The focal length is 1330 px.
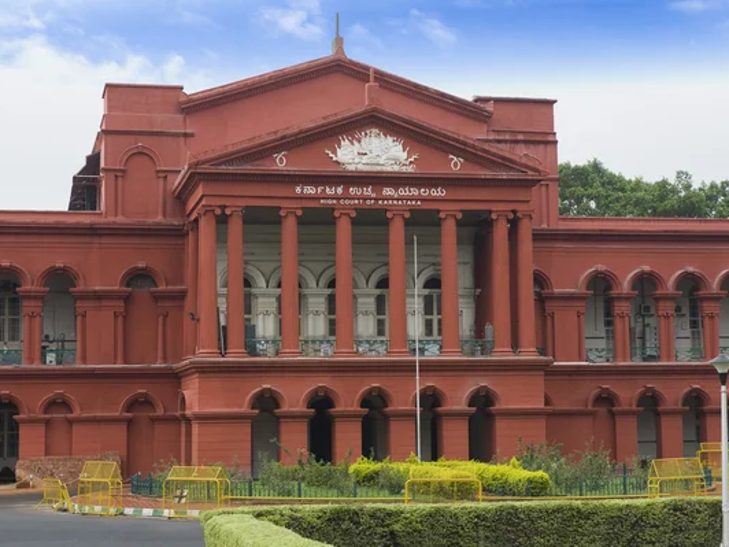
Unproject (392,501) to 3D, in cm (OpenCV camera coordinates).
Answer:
(72, 587, 3440)

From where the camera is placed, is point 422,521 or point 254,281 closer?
point 422,521

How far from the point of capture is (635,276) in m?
51.4

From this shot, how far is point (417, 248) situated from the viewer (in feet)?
160

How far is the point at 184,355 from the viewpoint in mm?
47311

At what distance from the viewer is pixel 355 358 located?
4366 cm

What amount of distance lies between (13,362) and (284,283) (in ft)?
35.1

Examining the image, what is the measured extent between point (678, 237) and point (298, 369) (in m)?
17.2

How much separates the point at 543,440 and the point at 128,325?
605 inches

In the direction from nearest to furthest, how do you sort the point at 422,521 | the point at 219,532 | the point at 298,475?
the point at 219,532 → the point at 422,521 → the point at 298,475

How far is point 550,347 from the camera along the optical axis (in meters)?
50.4

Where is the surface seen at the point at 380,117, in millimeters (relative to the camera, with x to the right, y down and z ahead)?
(526, -5213, 44497)

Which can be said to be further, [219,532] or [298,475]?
[298,475]

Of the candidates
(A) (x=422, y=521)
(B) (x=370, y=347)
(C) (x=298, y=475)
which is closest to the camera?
(A) (x=422, y=521)

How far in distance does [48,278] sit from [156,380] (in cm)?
571

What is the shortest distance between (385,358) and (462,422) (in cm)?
341

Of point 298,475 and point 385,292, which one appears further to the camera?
point 385,292

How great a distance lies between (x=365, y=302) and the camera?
48.3m

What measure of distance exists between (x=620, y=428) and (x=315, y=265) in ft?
42.6

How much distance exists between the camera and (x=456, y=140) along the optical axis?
44.8 meters

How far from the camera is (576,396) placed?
1962 inches

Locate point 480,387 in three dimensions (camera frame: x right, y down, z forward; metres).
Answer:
(3.86, 3.79, 44.43)

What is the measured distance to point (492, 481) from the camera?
3656 cm
